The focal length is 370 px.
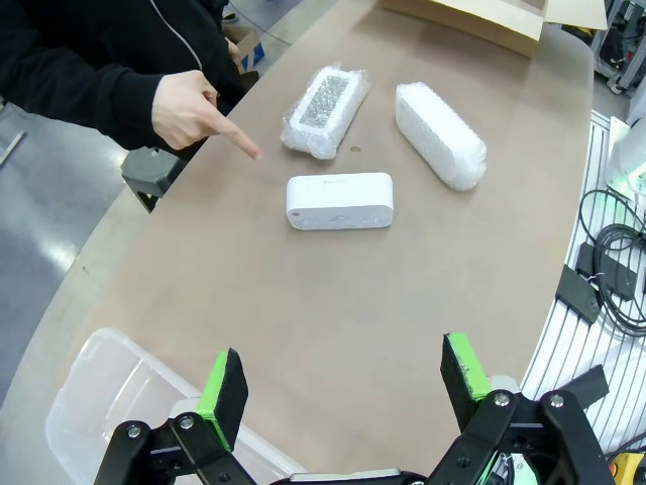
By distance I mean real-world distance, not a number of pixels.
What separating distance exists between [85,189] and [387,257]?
74.98 inches

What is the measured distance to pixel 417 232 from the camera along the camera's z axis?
485 mm

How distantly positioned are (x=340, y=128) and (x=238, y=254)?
0.775 ft

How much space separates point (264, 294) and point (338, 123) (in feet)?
0.87

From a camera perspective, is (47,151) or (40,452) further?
(47,151)

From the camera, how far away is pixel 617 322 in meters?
0.51

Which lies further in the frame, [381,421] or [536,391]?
[536,391]

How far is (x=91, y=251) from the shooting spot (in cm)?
158.3

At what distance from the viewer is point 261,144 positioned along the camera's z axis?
0.57 meters

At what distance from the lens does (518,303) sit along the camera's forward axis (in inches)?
17.02

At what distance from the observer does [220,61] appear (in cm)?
66.5

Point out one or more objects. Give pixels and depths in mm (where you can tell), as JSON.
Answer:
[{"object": "clear plastic tub", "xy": [112, 405]}, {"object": "unwrapped clock", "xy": [338, 200], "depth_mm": 437}]

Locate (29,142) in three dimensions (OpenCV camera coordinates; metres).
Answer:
(-2.149, -0.759, 1.989)

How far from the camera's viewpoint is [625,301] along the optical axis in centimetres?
53.0

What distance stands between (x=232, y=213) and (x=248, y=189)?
0.04m

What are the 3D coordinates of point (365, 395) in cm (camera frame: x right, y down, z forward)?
(5.3, 18.1, 41.6)

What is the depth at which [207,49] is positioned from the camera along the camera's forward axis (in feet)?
1.99

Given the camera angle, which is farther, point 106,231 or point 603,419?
point 106,231
